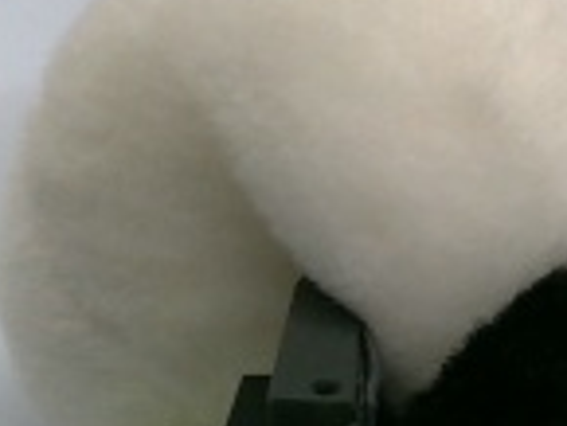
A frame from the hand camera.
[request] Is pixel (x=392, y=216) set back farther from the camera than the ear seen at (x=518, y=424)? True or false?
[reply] True.
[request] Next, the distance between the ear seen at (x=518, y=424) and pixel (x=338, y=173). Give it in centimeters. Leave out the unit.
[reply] 3.8
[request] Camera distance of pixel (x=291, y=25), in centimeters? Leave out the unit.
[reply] 10.4
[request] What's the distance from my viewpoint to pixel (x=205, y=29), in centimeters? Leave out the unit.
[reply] 10.7
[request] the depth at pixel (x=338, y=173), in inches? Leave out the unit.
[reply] 4.1
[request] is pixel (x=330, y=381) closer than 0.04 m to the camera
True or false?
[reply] False.
